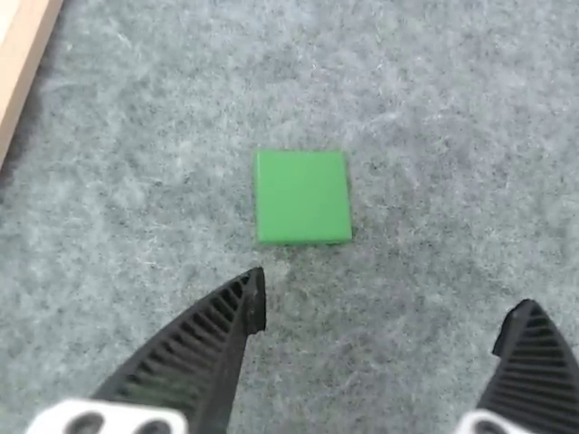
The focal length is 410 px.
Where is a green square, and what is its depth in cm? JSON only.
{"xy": [303, 195], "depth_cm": 15.8}
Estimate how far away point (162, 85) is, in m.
0.169
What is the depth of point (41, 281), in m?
0.143
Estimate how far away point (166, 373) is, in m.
0.085
